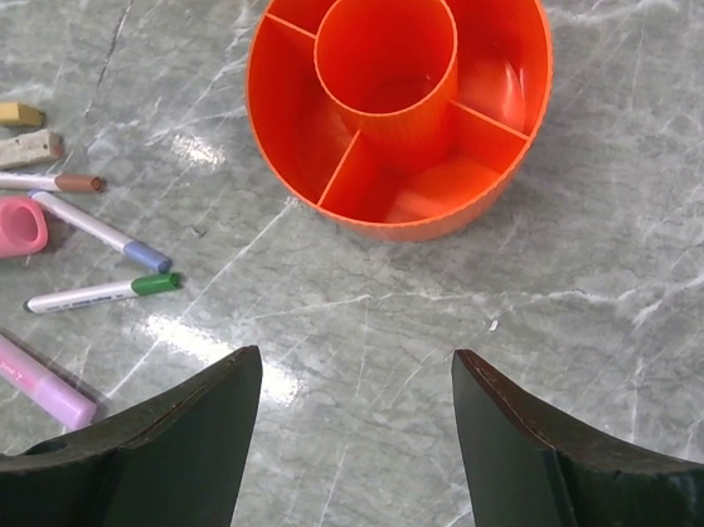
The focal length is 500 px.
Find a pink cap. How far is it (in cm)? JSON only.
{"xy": [4, 228], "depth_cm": 33.7}
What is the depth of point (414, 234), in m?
0.265
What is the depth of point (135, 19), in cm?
36.6
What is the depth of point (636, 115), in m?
0.306
